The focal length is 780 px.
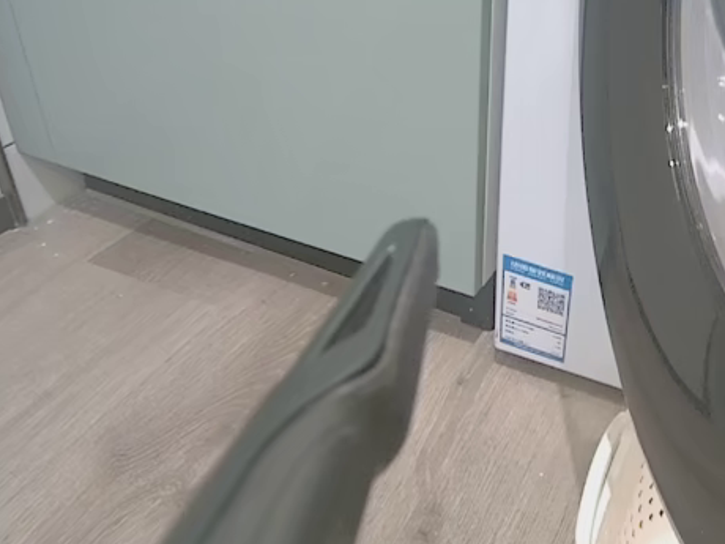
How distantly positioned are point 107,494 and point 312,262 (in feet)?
1.00

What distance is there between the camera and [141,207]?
1.11 m

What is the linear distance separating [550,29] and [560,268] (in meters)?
0.23

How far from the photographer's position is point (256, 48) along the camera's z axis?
0.72 m

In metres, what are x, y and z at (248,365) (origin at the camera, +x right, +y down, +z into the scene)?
(-0.109, 0.091, 0.882)

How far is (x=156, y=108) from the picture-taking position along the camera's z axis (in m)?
0.85

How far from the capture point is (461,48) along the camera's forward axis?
1.961 feet

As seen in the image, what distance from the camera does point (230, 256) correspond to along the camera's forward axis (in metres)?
1.03

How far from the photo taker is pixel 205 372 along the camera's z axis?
34.63 inches

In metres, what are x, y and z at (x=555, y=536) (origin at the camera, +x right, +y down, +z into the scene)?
(0.157, 0.219, 0.663)

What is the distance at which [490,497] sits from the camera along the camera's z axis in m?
0.70

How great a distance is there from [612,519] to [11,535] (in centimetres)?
49.1

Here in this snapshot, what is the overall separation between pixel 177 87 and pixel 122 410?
0.31 m

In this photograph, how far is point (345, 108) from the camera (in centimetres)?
70.7

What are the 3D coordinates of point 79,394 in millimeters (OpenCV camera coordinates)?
(-258, 112, 878)

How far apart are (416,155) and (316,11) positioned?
14.6cm

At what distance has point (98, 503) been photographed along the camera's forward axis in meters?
0.78
